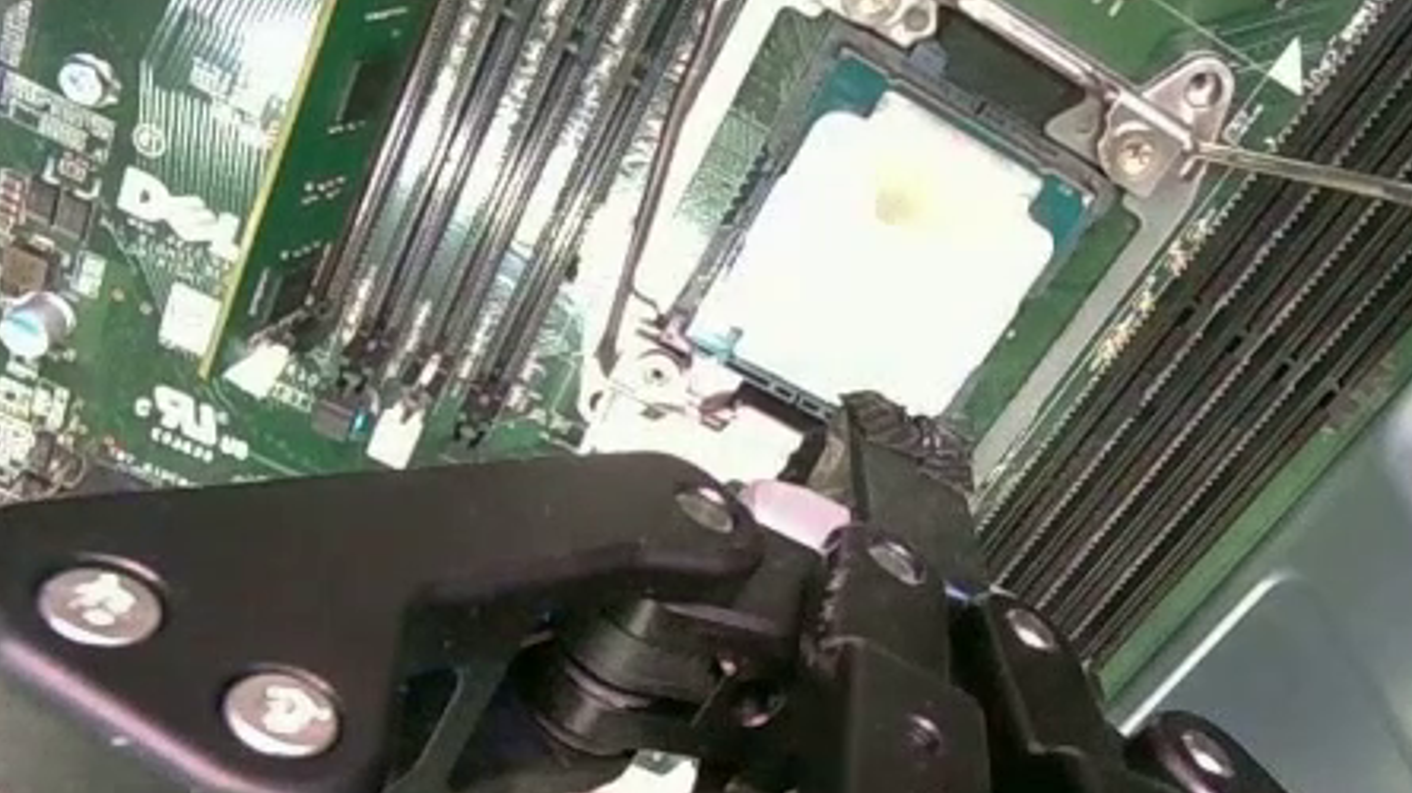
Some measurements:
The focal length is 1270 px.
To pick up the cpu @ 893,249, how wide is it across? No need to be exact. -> 4 cm.
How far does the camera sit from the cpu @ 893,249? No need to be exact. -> 20 cm.
